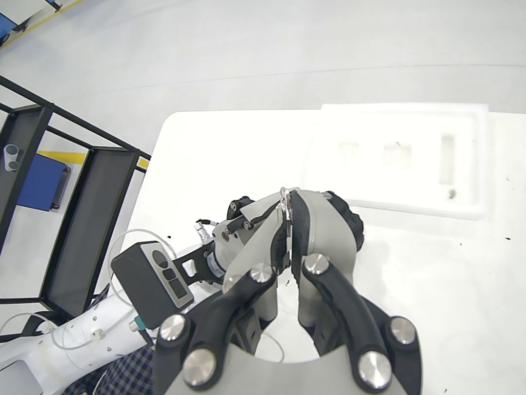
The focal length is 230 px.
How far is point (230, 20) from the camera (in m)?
1.756
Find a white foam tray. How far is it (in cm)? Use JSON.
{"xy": [469, 163], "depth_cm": 39.0}
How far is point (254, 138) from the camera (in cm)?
57.6
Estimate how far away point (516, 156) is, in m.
0.395
